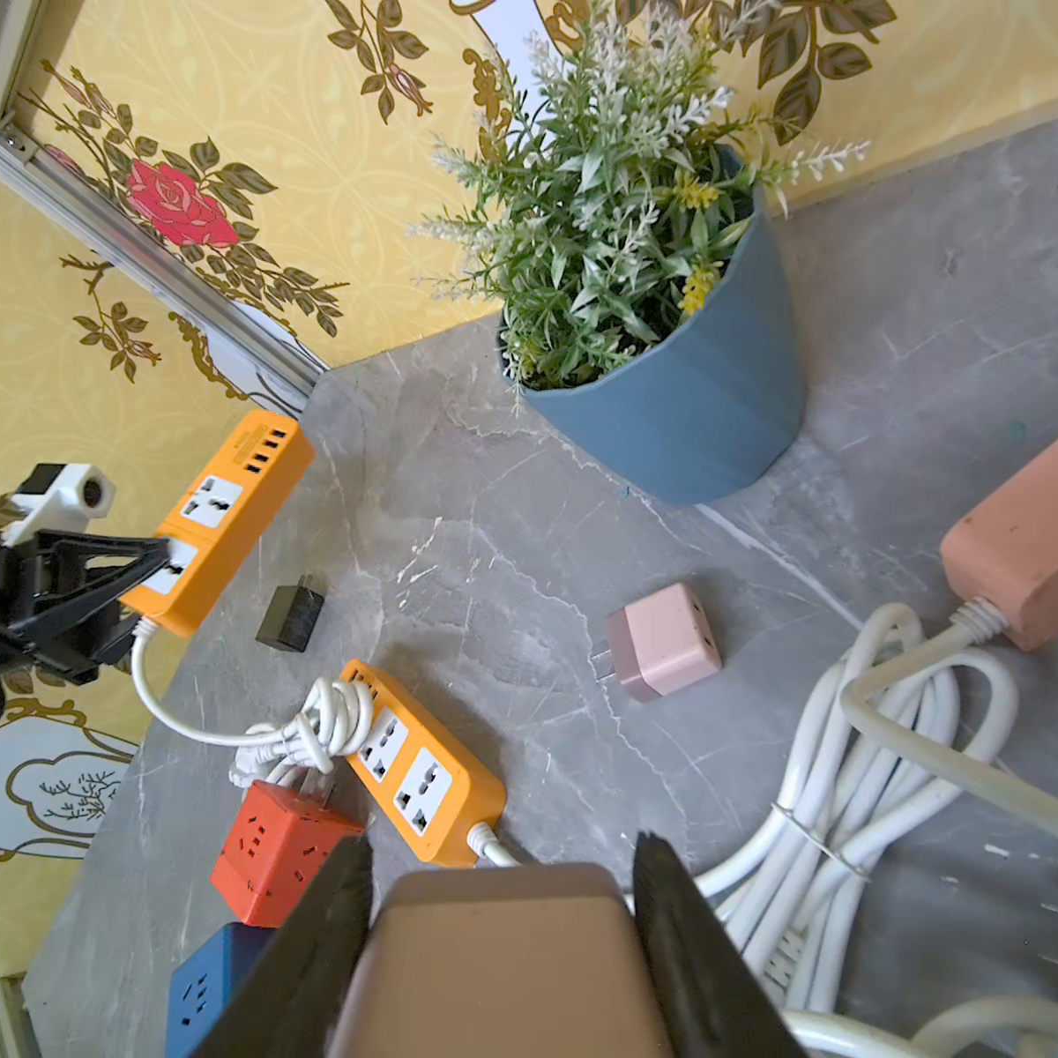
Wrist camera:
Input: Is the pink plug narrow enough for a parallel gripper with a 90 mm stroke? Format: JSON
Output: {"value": true}
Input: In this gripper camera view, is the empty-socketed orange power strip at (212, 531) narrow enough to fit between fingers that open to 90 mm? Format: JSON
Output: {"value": true}
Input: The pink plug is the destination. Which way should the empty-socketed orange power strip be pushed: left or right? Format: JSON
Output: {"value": "right"}
